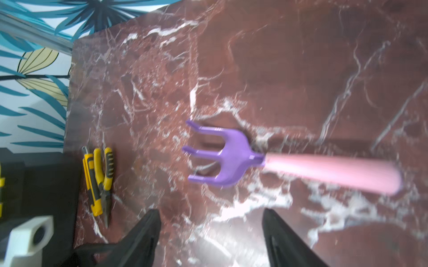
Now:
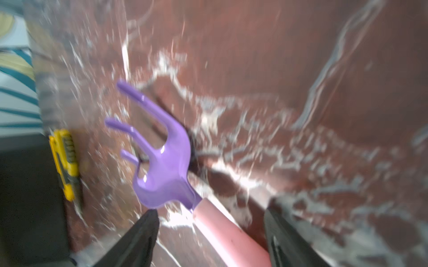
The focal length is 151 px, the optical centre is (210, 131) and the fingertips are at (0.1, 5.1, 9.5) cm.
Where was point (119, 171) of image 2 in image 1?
[170, 181]
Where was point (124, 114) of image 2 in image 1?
[184, 135]
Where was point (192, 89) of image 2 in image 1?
[250, 121]
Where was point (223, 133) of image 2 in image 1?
[271, 148]
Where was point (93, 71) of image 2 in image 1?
[155, 103]
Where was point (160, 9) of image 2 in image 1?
[228, 74]
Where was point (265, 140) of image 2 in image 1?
[299, 150]
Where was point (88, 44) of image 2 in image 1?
[153, 85]
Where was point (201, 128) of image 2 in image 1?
[255, 145]
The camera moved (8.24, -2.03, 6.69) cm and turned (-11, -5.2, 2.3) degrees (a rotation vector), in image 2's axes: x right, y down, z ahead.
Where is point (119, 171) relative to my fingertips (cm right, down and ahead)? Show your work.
Same point in image 1: (170, 181)
Lens distortion: small
Without the rotation = (170, 181) rotated by (11, 5.2, -2.3) degrees = (187, 151)
Parallax in x = 187 - 119 = 68 px
Pixels from centre = 187 - 210 = -23 px
Depth = (focal length * move right - pixels from centre * move ahead) / parallax = (151 * 8.24 - (-23) * 6.69) / 68 = (1244.24 - (-153.87)) / 68 = 1398.11 / 68 = 20.6 cm
Right of the camera ≈ -12.3 cm
Down from the camera ≈ 5.2 cm
From the fingertips = (right, down, depth) - fingertips = (-12.3, 5.2, 20.6) - (0.1, 5.1, 9.5) = (-12.4, 0.1, 11.1) cm
Is that point where the fingertips would close? no
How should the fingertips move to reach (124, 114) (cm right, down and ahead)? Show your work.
Same point in image 1: (184, 135)
Lens distortion: small
Without the rotation = (184, 135) rotated by (11, 5.2, -2.3) degrees = (197, 107)
Parallax in x = 197 - 124 = 73 px
Pixels from centre = 197 - 210 = -13 px
Depth = (focal length * move right - pixels from centre * move ahead) / parallax = (151 * 8.24 - (-13) * 6.69) / 73 = (1244.24 - (-86.97)) / 73 = 1331.21 / 73 = 18.2 cm
Right of the camera ≈ -10.4 cm
Down from the camera ≈ -1.9 cm
From the fingertips = (right, down, depth) - fingertips = (-10.4, -1.9, 18.2) - (0.1, 5.1, 9.5) = (-10.5, -7.0, 8.7) cm
Is that point where the fingertips would close? no
